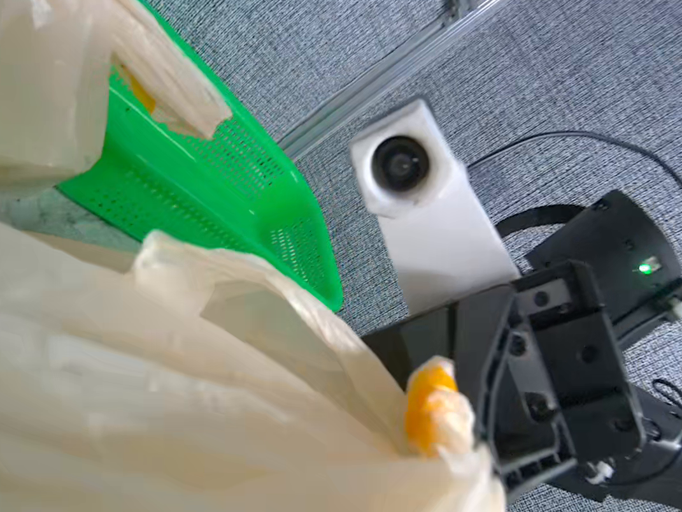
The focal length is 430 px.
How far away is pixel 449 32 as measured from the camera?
2.578 feet

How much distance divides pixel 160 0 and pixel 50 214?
0.341 meters

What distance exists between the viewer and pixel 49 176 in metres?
0.248

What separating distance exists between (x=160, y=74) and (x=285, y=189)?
40.1 centimetres

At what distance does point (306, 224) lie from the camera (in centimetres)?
66.0

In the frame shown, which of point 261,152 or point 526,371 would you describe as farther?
point 261,152

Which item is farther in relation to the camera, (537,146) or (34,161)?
(537,146)

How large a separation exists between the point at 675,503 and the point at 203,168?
59.2 centimetres

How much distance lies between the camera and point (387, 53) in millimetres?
816

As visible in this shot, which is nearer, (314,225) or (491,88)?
(314,225)

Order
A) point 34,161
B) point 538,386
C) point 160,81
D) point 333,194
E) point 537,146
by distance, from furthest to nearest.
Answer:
point 333,194 → point 537,146 → point 160,81 → point 34,161 → point 538,386

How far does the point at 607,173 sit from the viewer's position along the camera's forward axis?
2.220ft

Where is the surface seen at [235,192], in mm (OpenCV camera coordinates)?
(-154, -85, 648)

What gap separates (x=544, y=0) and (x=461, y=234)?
30.14 inches

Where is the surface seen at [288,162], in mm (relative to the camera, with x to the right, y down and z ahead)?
(-76, -128, 661)

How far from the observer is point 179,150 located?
57.6 centimetres

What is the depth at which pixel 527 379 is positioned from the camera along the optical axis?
0.443 ft

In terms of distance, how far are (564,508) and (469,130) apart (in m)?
0.606

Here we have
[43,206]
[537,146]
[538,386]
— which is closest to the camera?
[538,386]

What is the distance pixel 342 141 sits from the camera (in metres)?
0.851

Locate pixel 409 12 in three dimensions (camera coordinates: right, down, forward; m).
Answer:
(0.119, -0.385, 0.757)

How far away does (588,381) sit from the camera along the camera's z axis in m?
0.146

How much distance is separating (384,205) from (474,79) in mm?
709
